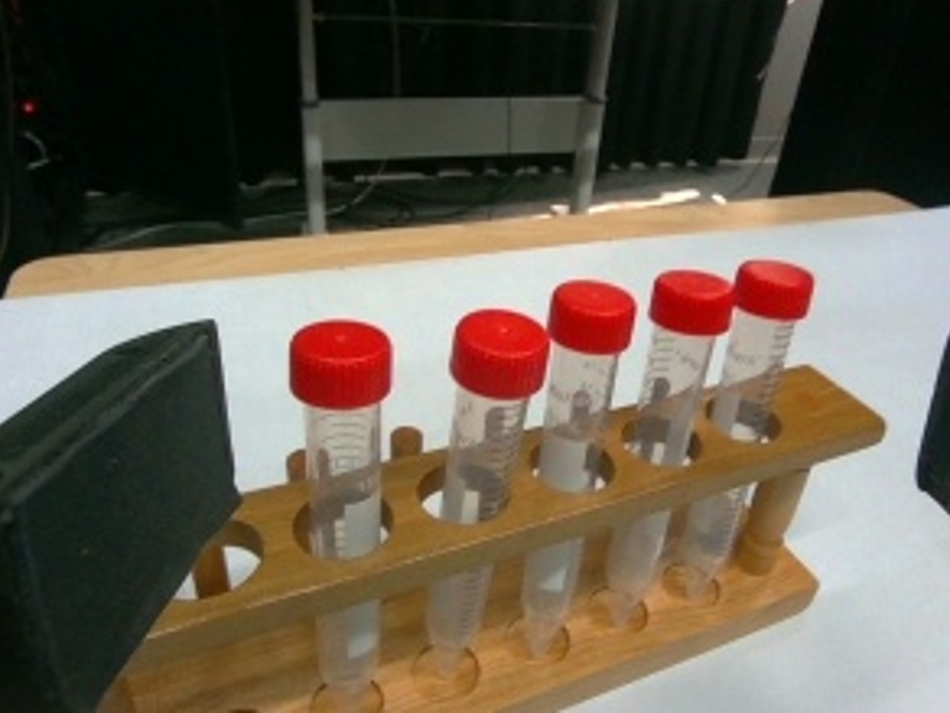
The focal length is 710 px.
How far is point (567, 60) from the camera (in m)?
2.24
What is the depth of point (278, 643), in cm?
21.4
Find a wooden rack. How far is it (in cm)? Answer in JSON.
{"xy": [226, 672], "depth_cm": 20.5}
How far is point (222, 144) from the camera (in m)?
1.59
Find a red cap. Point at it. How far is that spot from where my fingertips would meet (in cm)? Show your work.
Where the fingertips would meet: at (568, 370), depth ~ 11.4 cm
Red cap: at (343, 346), depth ~ 14.2 cm
Ahead = object depth - fingertip depth = 14.2 - 11.4 = 2.8 cm
Right of the fingertips ~ -4.3 cm
Down from the fingertips ~ -0.3 cm
Straight-line distance = sqrt(ahead**2 + right**2 + down**2) = sqrt(2.8**2 + (-4.3)**2 + (-0.3)**2) = 5.1 cm
